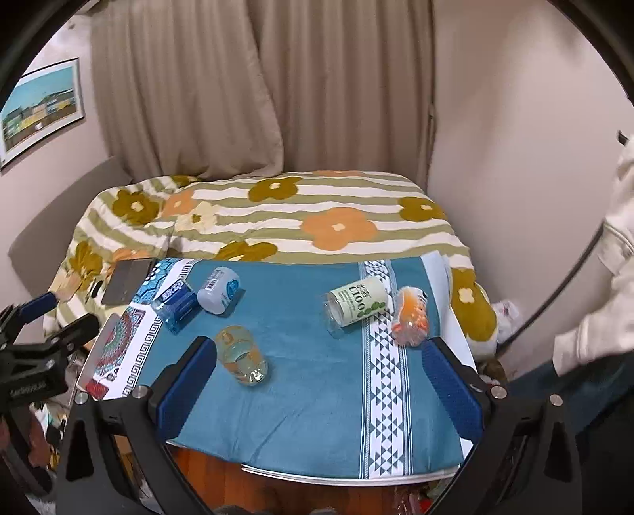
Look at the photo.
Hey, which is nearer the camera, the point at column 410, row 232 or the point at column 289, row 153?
The point at column 410, row 232
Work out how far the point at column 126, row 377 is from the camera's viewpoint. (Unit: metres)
Approximately 0.320 metres
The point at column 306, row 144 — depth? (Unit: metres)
Approximately 1.349 metres
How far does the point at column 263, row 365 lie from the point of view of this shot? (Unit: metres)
Approximately 0.335 metres
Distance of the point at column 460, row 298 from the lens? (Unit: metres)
Approximately 0.545 metres
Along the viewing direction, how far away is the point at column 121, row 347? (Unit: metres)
Approximately 0.363 metres
